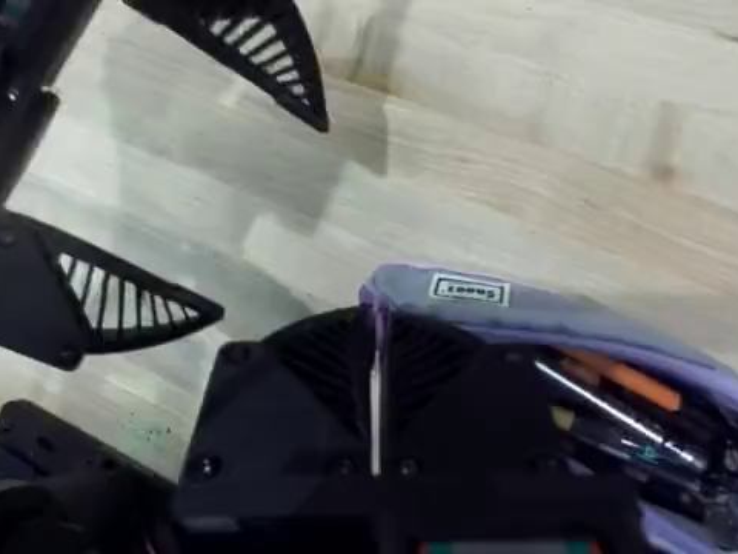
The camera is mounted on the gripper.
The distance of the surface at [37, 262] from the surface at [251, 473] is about 14 cm.
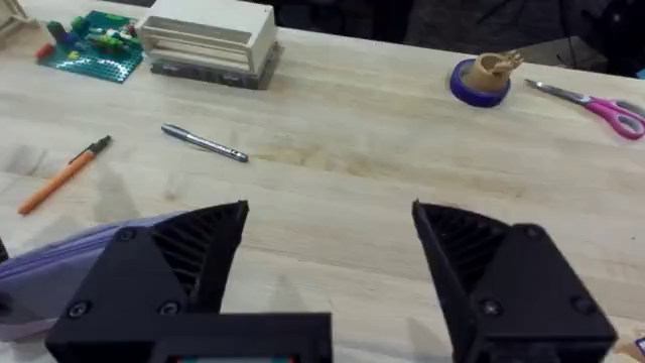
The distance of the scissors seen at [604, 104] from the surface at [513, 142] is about 19 cm.
